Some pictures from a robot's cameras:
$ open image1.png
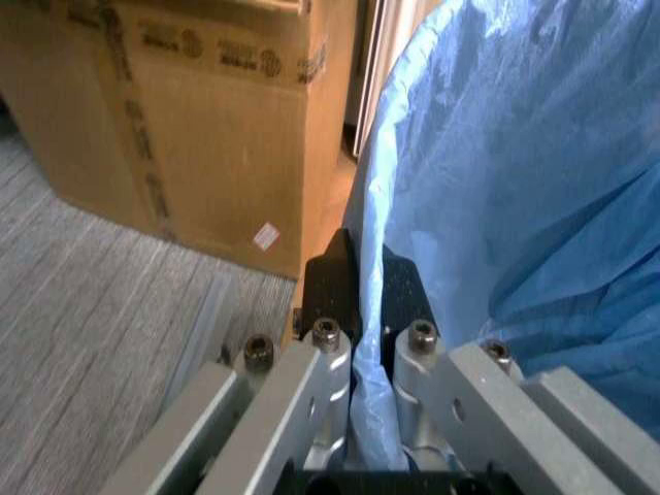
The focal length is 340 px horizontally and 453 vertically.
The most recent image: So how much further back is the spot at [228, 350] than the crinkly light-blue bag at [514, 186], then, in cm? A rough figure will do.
34

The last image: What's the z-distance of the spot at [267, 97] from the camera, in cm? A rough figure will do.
45

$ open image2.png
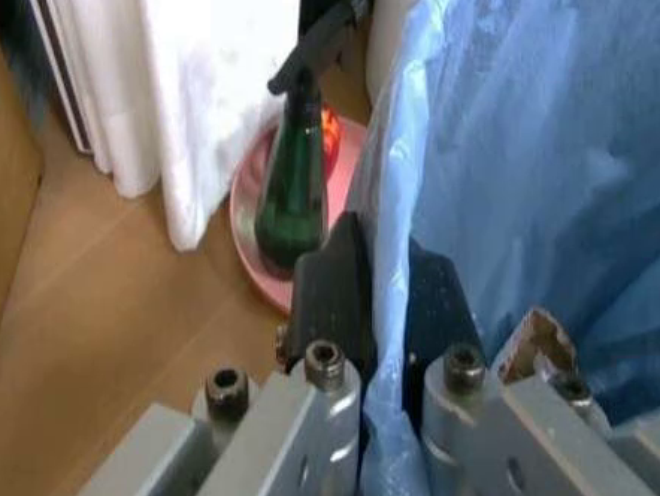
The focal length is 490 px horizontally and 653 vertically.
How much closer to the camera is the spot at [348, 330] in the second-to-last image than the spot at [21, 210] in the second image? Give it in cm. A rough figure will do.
39

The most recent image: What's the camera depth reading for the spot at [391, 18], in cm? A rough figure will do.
57

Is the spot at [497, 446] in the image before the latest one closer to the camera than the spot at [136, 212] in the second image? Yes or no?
Yes.

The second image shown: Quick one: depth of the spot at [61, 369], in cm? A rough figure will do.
46

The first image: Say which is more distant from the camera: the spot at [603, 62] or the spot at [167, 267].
spot at [167, 267]

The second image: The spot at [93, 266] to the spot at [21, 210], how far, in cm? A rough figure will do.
8

